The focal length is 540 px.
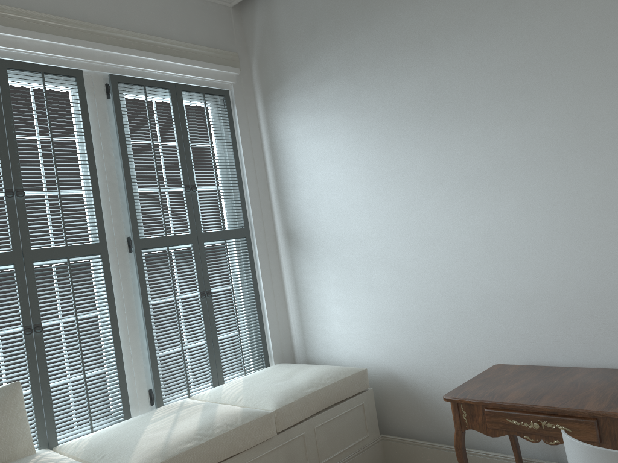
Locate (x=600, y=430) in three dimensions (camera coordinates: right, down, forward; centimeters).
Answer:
(102, 70, 188)

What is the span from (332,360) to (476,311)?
1.12 m

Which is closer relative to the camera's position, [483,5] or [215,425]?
[215,425]

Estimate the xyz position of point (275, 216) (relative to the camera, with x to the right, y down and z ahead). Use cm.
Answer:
(-24, -11, 383)

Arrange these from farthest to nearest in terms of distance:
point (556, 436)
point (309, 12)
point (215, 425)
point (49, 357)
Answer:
point (309, 12) > point (49, 357) > point (215, 425) > point (556, 436)

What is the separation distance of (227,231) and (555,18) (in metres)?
2.21

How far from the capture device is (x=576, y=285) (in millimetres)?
2474

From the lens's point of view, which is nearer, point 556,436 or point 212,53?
point 556,436

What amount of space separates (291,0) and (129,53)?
113 centimetres

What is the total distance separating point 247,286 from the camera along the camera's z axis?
12.0 feet

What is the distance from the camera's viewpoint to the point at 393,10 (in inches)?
119

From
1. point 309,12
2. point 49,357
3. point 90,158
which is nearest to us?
point 49,357

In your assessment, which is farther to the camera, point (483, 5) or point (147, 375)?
point (147, 375)

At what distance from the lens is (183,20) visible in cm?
353

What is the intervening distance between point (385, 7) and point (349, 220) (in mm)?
1267

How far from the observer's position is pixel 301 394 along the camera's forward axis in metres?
2.82

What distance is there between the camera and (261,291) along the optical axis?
12.2 feet

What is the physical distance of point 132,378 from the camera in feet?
9.81

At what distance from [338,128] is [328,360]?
154 centimetres

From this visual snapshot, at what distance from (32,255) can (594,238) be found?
2664mm

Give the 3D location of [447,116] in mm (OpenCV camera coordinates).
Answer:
(737, -615, 2849)

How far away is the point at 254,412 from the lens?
258cm

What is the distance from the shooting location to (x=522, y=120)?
2.58 metres
